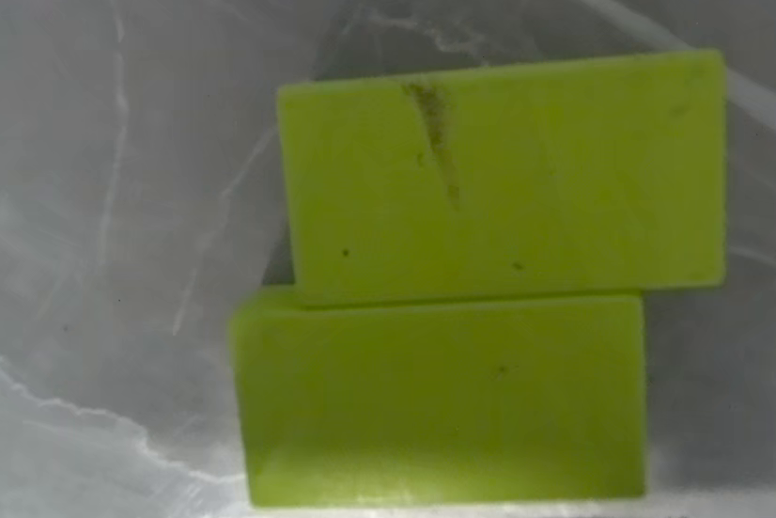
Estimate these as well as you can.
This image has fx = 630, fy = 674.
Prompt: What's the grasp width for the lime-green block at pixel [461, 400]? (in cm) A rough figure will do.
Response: about 3 cm

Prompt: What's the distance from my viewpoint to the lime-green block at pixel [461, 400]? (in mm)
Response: about 91 mm

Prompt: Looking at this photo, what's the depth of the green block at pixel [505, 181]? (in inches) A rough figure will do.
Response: about 3 in

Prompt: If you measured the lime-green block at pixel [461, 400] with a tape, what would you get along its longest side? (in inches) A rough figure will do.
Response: about 2 in

